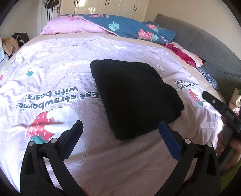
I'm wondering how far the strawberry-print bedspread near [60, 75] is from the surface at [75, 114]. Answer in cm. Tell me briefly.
distance from the surface at [75, 114] to the strawberry-print bedspread near [60, 75] is roughly 16.3 cm

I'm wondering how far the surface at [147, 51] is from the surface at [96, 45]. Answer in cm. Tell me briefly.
distance from the surface at [96, 45] to the surface at [147, 51] is roughly 34.1 cm

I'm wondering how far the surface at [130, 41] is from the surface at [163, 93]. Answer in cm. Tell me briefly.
distance from the surface at [163, 93] to the surface at [130, 41] is roughly 74.4 cm

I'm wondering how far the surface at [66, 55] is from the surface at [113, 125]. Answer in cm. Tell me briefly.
distance from the surface at [113, 125] to the surface at [66, 55] is roughly 38.5 cm

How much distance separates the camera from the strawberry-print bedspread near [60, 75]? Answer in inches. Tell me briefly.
In camera coordinates, the strawberry-print bedspread near [60, 75] has a depth of 10.3 in.

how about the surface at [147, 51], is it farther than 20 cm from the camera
yes

